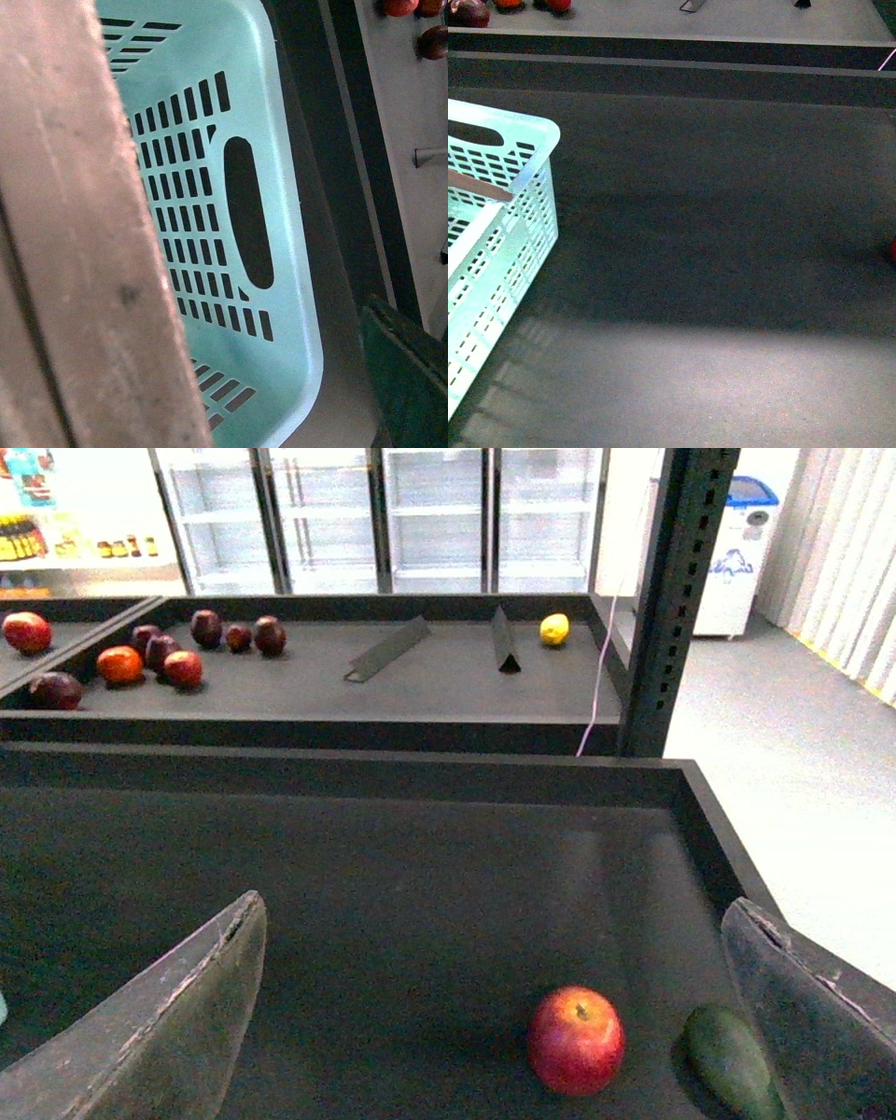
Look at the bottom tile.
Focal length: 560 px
**Question:** Please report the distance between the lens and the surface at x=272, y=621. Answer in a sentence.
**Answer:** The depth at the surface at x=272, y=621 is 1.318 meters.

**Question:** The surface at x=422, y=1038 further away than the surface at x=39, y=626? True or false?
**Answer:** False

**Question:** What depth does the camera see the surface at x=411, y=1044 at? Answer in a sentence.
**Answer:** The surface at x=411, y=1044 has a depth from the camera of 0.506 meters.

**Question:** Out of the surface at x=383, y=648 and the surface at x=566, y=892, which is closer in? Answer in a sentence.
**Answer:** In the comparison between the surface at x=383, y=648 and the surface at x=566, y=892, the closer to the camera is the surface at x=566, y=892.

**Question:** what is distance of the surface at x=200, y=966 to the camera
Answer in a sentence.
**Answer:** The z-distance from the camera to the surface at x=200, y=966 is 0.078 meters.

**Question:** I need the actual distance from the surface at x=566, y=892 to the surface at x=39, y=626, not the on-screen one. Answer in a sentence.
**Answer:** In the real scene, the surface at x=566, y=892 and the surface at x=39, y=626 are separated by 1.477 meters, point to point.

